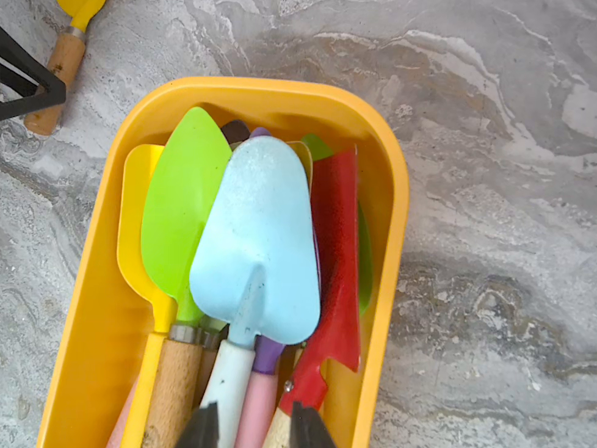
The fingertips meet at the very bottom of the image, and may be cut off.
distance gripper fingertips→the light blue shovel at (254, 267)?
Approx. 11.8 cm

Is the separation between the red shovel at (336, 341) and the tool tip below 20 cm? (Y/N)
Y

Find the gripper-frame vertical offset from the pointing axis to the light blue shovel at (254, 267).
Down by 3.8 cm

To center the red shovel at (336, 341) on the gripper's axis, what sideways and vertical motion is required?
Right by 3.4 cm / down by 4.8 cm

